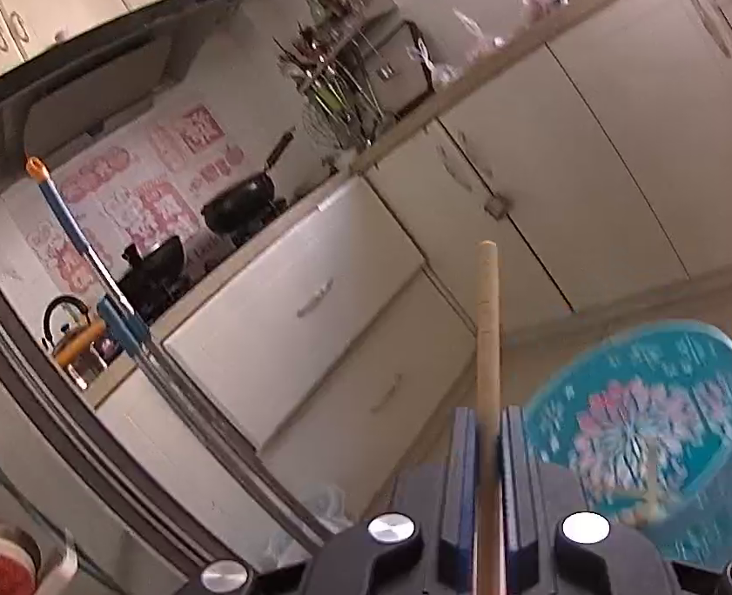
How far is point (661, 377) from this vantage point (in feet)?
0.848

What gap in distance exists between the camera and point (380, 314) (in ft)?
4.983

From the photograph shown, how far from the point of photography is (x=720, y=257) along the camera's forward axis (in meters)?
1.044

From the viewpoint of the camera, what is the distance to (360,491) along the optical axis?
1.355 m

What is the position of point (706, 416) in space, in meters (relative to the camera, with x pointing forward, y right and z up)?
(0.240, 0.179, -0.066)

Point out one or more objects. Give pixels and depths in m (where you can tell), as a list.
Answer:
- long wooden chopstick [487,338]
- teal perforated basket [651,434]: 0.260 m

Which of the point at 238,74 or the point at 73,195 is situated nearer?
the point at 73,195

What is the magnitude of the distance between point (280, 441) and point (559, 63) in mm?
1077

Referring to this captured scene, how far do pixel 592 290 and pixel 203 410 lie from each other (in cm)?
106.7

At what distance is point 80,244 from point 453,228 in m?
1.075

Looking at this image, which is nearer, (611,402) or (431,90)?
(611,402)

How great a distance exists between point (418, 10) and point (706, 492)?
1.876 m

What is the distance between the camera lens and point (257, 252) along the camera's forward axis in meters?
1.345

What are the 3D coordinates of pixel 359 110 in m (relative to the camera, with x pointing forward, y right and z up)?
(1.953, -0.047, 0.702)

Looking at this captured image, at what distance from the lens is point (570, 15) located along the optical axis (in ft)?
3.081

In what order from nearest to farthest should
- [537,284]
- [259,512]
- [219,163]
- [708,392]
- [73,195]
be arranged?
[708,392]
[259,512]
[537,284]
[73,195]
[219,163]

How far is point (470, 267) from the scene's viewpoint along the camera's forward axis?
155.7 cm

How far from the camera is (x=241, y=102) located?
6.757 ft
